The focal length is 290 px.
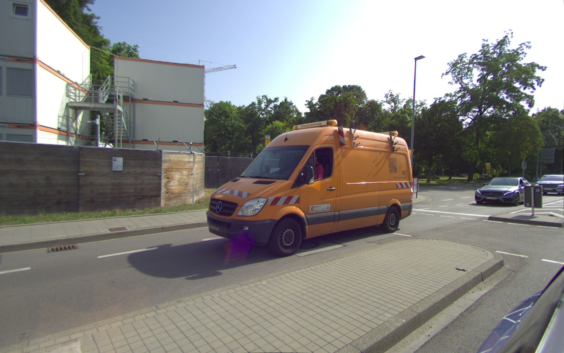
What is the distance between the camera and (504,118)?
41.9 metres

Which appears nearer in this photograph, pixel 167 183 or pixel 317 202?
pixel 317 202

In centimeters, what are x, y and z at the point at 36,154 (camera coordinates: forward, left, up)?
(844, 700, 52)

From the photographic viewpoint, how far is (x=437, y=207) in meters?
13.5

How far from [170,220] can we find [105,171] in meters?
3.21

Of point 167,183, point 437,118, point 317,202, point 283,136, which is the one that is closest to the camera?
point 317,202

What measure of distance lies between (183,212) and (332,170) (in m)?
5.52

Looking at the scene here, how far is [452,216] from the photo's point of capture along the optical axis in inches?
406

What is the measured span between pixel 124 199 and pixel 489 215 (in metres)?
13.0

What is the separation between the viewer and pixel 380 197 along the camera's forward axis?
723cm

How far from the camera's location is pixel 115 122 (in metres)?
20.3

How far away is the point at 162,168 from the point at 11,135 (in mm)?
7951

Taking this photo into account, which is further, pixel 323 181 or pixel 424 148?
pixel 424 148

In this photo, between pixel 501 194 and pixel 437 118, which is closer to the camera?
pixel 501 194

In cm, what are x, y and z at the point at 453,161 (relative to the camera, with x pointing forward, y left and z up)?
(6275, -3783, 246)

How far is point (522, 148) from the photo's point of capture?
37355 mm

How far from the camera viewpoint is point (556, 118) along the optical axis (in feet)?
159

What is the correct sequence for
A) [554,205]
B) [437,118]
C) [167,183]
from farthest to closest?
[437,118]
[554,205]
[167,183]

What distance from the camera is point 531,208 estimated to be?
501 inches

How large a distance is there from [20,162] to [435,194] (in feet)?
74.7

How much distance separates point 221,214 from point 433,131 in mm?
42298

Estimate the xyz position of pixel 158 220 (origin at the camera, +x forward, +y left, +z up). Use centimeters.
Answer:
(823, 338, -127)

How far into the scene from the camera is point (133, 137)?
67.2 feet
